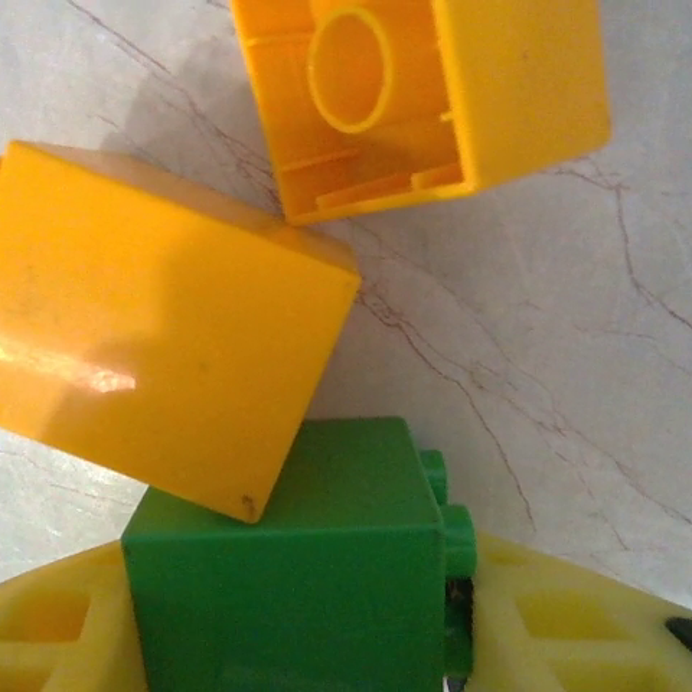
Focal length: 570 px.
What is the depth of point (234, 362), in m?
0.06
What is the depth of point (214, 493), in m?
0.07
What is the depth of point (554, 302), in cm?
8.7
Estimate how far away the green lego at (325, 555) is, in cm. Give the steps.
Real size ≈ 4.4 cm
Opposite edges: (124, 555), (475, 555)
Size in the image = 475 - 124 = 351 px
Depth = focal length · real size / size in the image = 570 · 4.4 / 351 = 7.1 cm
